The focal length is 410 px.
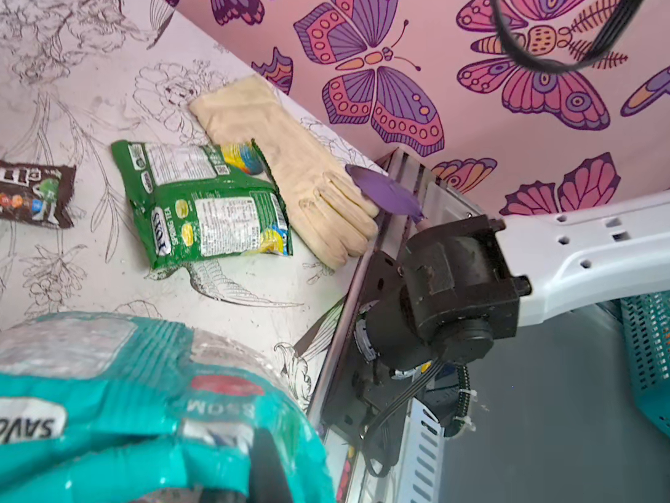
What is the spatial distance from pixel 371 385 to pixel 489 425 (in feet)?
0.494

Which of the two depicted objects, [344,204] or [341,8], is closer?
[344,204]

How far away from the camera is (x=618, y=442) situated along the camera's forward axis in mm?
562

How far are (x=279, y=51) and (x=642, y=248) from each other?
18.84 inches

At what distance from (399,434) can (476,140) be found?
390 mm

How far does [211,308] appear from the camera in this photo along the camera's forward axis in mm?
352

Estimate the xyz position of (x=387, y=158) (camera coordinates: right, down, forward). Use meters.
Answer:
(0.074, -0.135, 0.651)

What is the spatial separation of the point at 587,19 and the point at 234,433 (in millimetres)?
566

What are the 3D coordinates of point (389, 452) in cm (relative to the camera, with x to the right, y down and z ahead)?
(4.0, 15.5, 37.5)

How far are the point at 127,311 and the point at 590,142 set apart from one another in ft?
1.878

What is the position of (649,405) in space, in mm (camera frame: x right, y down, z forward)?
(361, 166, 598)

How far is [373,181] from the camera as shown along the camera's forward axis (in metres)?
0.545

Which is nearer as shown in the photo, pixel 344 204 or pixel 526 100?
pixel 344 204

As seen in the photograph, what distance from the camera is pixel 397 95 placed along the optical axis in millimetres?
592

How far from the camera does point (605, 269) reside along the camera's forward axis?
32.0 centimetres

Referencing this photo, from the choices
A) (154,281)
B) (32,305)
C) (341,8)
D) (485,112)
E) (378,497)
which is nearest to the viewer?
(32,305)

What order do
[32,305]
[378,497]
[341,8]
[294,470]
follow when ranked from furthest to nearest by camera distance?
1. [341,8]
2. [378,497]
3. [32,305]
4. [294,470]

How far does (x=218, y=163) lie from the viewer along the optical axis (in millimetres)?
389

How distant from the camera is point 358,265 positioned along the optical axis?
18.72 inches

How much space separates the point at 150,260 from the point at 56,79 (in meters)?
0.216

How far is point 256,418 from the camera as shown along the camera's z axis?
0.299ft

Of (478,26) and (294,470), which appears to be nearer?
(294,470)

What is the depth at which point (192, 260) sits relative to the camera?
34.1 cm
